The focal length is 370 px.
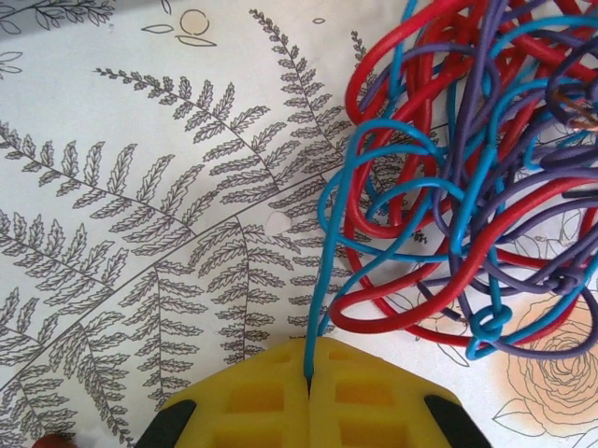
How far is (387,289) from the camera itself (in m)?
0.09

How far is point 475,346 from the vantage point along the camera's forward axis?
0.09 meters

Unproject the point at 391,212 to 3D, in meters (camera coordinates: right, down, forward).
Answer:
(0.024, -0.003, 0.096)

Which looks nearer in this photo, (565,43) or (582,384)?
(565,43)

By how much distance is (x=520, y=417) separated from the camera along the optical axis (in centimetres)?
10.2

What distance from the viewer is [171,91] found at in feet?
0.31

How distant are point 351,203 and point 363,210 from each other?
0.041 feet

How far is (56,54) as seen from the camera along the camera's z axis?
0.09 meters

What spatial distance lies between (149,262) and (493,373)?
99 millimetres

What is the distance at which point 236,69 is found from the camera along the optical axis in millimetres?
97

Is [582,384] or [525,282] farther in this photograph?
[582,384]

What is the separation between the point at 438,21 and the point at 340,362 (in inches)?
3.32

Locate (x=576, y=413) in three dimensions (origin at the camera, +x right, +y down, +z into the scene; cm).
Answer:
(7.9, 5.4, 10.4)

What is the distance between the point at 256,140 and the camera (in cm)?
9.7

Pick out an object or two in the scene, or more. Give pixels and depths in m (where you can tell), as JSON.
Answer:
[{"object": "cables", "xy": [458, 187]}, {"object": "floral tabletop", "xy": [140, 187], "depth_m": 0.093}]

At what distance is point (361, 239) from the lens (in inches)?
3.87

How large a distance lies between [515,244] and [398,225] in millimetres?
37
